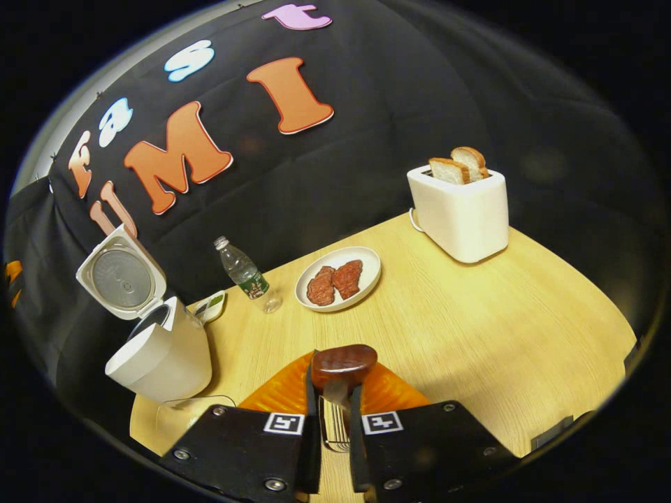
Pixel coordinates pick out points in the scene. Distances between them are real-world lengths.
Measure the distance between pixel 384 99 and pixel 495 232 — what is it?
0.485m

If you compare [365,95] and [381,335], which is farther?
[365,95]

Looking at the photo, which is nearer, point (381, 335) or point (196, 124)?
point (381, 335)

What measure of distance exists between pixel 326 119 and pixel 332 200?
0.858ft

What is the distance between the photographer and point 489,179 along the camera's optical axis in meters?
0.256

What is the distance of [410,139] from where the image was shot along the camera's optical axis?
527 millimetres

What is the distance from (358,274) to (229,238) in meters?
0.436

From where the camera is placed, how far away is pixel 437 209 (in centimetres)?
34.5

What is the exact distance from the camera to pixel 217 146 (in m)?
0.499

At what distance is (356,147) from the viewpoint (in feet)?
1.768

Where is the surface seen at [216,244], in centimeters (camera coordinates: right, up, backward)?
(-25.2, 1.7, -42.5)

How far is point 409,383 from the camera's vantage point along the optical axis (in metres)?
0.220

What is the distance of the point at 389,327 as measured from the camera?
31.7 centimetres

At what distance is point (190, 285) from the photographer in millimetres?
715

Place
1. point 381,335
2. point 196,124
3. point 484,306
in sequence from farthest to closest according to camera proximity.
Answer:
point 196,124 > point 381,335 > point 484,306

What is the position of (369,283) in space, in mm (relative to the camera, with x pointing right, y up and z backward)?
(61, -65, -394)

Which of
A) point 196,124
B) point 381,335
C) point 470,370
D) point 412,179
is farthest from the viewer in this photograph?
point 196,124

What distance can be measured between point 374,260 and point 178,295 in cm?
79.0

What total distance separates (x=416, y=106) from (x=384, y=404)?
70.6 cm

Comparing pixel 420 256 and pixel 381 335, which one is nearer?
pixel 381 335

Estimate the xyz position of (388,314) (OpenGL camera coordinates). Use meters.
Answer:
(0.086, -0.116, -0.342)

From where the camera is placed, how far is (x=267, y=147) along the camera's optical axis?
0.521m

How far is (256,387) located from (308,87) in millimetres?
782
